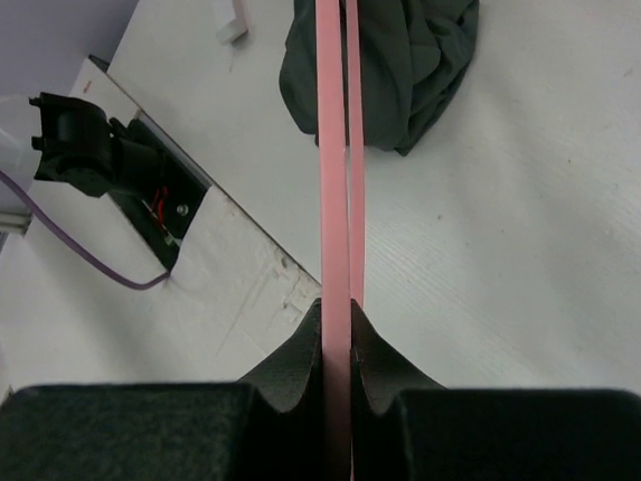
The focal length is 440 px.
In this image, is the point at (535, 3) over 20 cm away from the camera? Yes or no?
Yes.
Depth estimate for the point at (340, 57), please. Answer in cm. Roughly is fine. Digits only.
11
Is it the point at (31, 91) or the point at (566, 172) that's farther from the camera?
point at (31, 91)
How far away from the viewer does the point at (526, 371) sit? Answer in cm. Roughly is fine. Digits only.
30
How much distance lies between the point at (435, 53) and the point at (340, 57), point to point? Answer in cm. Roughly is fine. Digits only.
23
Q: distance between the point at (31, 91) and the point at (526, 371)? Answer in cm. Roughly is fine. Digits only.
78
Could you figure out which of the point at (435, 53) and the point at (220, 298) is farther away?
point at (220, 298)
